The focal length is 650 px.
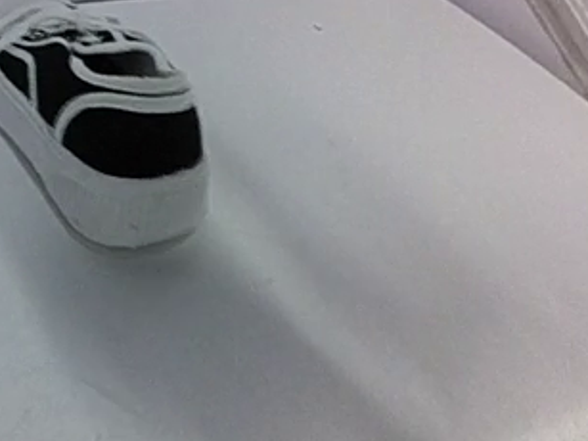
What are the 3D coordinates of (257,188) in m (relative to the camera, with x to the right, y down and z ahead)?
(-0.022, -0.019, 0.389)

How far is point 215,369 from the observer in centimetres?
28.4

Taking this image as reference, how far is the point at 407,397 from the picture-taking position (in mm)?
302

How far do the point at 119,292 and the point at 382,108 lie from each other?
284 mm

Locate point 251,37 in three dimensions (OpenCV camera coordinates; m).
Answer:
(-0.033, -0.155, 0.540)

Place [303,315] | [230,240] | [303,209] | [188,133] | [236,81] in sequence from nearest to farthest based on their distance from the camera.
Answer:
[188,133]
[303,315]
[230,240]
[303,209]
[236,81]

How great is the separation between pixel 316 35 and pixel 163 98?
32.4cm

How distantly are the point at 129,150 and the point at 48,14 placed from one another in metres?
0.124

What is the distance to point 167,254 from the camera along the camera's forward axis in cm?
32.8

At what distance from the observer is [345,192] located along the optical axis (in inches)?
16.07

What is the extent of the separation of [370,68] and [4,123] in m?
0.321

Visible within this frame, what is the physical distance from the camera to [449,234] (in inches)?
16.05

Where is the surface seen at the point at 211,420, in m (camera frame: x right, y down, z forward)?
(-0.033, 0.084, 0.264)

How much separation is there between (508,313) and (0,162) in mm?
307

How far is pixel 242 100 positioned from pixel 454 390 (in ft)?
0.824

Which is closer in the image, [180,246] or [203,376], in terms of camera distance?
[203,376]

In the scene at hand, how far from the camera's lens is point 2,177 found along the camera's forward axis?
0.336 meters

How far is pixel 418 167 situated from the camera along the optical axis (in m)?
0.454

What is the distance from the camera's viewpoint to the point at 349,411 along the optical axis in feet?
0.942

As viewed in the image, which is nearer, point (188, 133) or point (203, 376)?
point (203, 376)

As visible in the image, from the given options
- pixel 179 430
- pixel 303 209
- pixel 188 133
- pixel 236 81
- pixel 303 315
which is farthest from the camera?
pixel 236 81

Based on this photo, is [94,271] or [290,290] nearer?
[94,271]

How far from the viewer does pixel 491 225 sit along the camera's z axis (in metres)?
0.428
